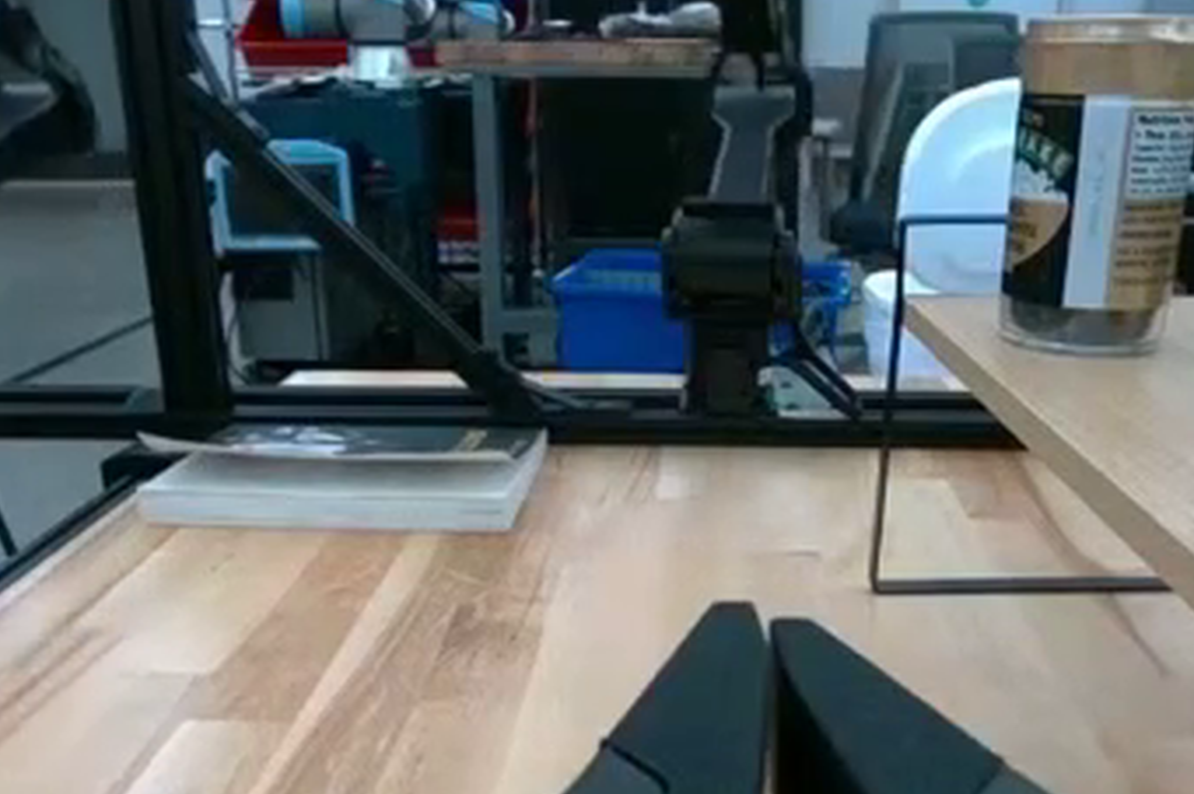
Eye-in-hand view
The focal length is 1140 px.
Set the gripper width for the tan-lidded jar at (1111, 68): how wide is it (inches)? 2.2 inches
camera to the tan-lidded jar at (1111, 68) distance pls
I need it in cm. 36.4 centimeters
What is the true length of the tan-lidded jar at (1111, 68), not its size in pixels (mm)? 110 millimeters
